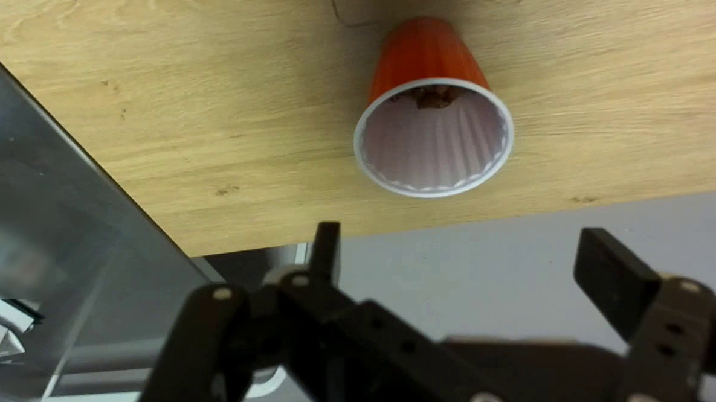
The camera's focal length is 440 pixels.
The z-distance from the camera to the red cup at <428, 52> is 268 mm.
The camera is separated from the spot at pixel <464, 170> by 306 mm.
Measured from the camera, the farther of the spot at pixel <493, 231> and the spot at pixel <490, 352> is the spot at pixel <493, 231>.
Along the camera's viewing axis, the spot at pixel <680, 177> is 433 mm out.
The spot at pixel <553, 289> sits 706 mm from the camera.
